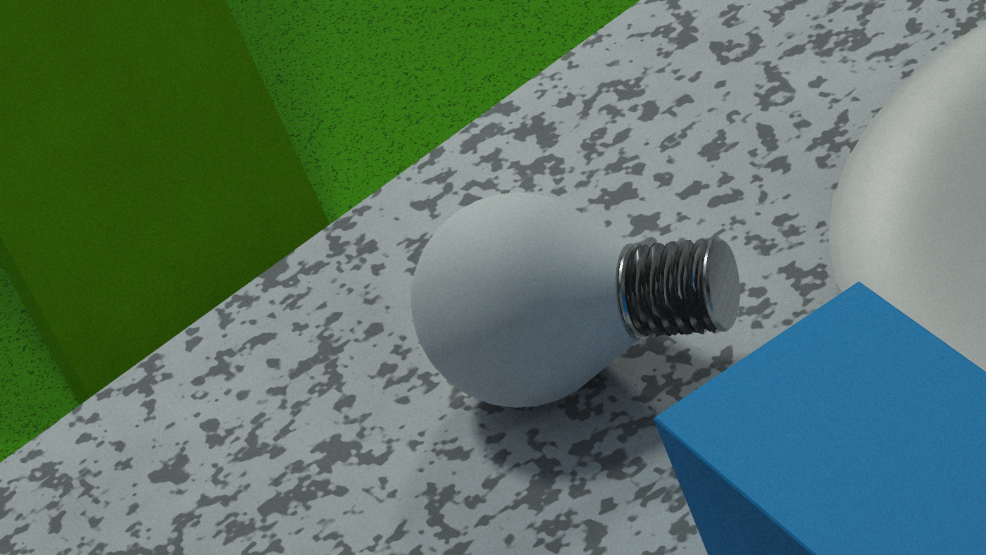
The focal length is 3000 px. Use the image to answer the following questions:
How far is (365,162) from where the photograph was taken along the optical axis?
2.249 metres

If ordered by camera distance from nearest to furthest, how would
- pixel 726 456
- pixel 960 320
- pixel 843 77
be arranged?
pixel 726 456 < pixel 960 320 < pixel 843 77

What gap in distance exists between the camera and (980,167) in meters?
0.834

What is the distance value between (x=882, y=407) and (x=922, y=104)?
0.183 metres

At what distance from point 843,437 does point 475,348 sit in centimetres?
14.1

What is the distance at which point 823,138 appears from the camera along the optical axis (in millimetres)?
884

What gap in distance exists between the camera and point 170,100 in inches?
80.22

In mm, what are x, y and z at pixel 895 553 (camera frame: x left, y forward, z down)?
(-88, 654, 60)

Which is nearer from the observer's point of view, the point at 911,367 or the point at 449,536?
the point at 911,367

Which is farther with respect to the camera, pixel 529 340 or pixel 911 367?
pixel 529 340

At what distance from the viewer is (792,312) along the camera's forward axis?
2.713 feet

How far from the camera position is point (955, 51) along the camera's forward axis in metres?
0.865

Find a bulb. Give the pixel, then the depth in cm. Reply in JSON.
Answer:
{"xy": [555, 297], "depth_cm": 79.4}

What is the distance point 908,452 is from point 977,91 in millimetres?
203

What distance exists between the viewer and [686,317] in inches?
31.24

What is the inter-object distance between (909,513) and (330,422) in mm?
239

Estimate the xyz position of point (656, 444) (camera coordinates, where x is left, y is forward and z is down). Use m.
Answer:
(-0.044, 0.803, 0.045)

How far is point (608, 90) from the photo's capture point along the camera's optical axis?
0.940 m
